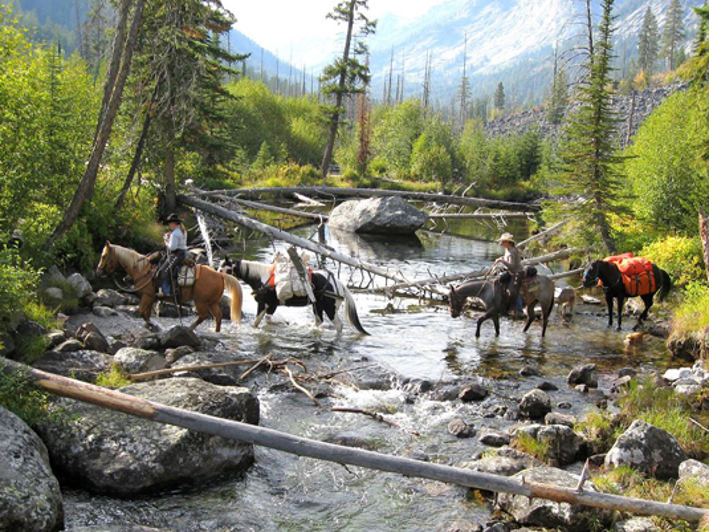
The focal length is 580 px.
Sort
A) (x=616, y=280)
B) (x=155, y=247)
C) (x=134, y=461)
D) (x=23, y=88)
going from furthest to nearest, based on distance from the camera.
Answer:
(x=155, y=247) > (x=616, y=280) > (x=23, y=88) > (x=134, y=461)

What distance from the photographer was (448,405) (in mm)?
10359

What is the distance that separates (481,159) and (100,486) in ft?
186

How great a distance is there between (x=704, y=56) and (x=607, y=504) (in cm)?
1314

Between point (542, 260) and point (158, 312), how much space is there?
45.2 feet

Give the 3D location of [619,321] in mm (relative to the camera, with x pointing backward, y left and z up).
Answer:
(-16106, -7316, -1536)

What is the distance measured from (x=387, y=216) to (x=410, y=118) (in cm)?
3684

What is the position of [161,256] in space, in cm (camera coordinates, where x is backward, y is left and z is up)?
(-1351, 454, 22)

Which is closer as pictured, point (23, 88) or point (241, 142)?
point (23, 88)

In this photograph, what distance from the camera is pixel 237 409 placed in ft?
26.6

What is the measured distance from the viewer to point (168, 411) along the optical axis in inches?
265

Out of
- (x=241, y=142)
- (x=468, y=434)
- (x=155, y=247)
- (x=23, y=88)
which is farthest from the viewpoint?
(x=241, y=142)

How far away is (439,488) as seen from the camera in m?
7.57

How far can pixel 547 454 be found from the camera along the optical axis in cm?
819

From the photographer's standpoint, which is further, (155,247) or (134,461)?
(155,247)

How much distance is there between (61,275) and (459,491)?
12167mm

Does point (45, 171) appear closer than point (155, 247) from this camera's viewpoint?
Yes

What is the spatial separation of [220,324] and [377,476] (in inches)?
297

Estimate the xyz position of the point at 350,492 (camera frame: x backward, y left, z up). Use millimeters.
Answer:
(-7426, 52, -2908)

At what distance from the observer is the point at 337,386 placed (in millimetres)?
10934

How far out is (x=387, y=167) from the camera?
60.4 meters

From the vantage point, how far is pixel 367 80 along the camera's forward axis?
4033 centimetres

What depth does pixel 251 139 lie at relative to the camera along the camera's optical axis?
57984mm
